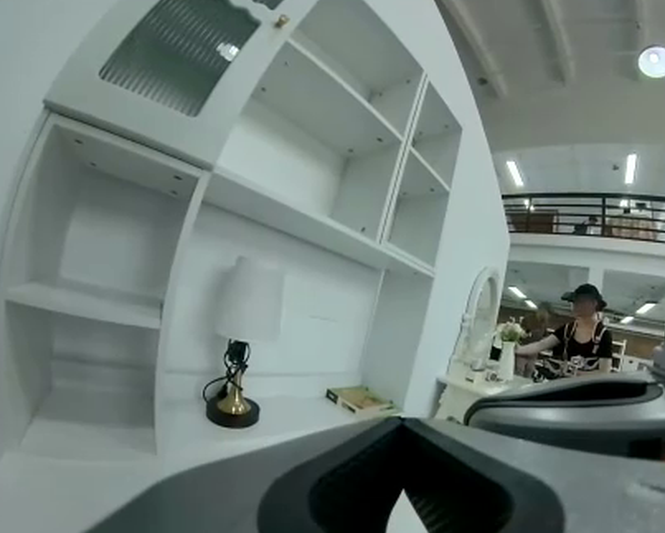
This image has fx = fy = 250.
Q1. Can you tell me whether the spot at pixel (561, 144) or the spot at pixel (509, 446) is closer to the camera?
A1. the spot at pixel (509, 446)

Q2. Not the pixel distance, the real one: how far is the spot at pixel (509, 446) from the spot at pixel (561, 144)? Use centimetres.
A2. 519.1cm

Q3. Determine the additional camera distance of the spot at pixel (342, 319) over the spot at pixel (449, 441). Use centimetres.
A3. 81.7cm

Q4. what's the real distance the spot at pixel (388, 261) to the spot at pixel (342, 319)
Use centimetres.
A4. 27.9cm

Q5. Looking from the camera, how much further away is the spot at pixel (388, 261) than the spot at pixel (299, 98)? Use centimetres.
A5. 15.5cm

